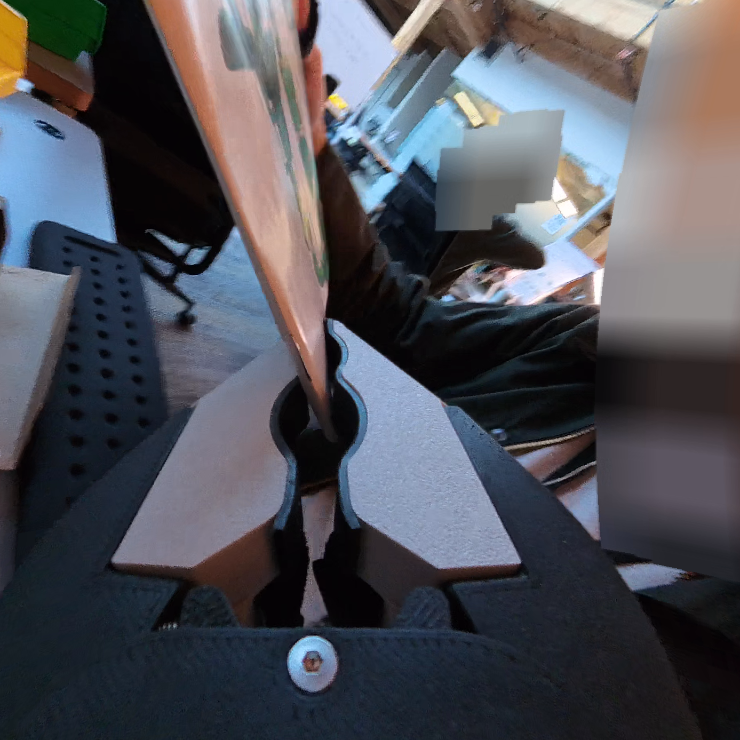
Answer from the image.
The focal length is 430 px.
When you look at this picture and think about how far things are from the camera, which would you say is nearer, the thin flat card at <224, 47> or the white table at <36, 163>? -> thin flat card
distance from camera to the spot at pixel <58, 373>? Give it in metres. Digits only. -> 0.28
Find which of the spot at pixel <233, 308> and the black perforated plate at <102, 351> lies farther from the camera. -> spot at pixel <233, 308>
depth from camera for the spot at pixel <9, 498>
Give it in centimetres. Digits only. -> 23
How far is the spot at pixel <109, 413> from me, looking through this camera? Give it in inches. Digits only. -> 11
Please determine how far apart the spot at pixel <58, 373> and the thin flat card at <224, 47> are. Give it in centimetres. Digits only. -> 30
